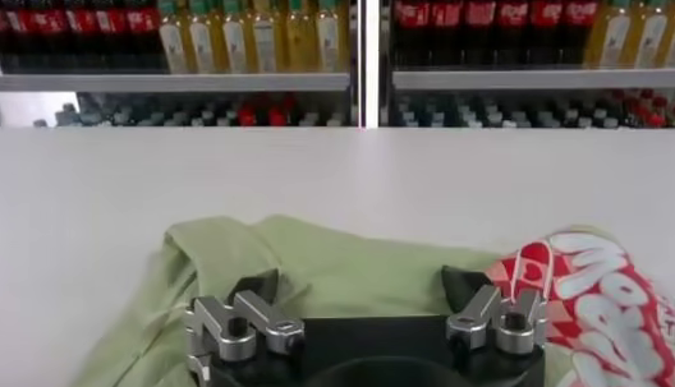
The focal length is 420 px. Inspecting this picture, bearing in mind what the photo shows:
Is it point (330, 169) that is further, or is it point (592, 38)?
point (592, 38)

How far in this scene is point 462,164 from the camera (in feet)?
1.240

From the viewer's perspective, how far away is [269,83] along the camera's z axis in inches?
38.57

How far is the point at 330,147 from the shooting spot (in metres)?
0.423

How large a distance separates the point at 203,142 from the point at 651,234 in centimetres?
40.2

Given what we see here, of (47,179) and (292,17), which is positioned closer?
(47,179)

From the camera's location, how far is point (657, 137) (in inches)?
16.58

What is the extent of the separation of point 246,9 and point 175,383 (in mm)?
921

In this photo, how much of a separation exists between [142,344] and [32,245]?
0.469 ft

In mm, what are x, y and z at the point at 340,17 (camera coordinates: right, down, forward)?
(8, -393, 925)

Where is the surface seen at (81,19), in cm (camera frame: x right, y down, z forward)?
(-58.9, -40.0, 96.9)

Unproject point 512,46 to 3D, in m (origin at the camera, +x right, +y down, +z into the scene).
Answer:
(0.392, -0.330, 0.917)

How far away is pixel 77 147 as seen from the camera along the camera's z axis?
43.7 cm

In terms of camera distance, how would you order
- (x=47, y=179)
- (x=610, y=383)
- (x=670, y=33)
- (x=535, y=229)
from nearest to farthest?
(x=610, y=383)
(x=535, y=229)
(x=47, y=179)
(x=670, y=33)

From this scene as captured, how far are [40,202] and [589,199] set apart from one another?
17.20 inches

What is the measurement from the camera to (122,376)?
20.1 centimetres

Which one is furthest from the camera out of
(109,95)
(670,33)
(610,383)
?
(109,95)

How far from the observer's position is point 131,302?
0.240m

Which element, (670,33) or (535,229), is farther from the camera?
(670,33)

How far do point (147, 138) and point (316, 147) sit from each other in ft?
0.614

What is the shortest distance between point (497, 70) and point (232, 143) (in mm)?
710

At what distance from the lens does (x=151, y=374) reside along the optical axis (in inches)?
7.72

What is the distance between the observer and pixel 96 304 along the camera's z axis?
0.242 metres
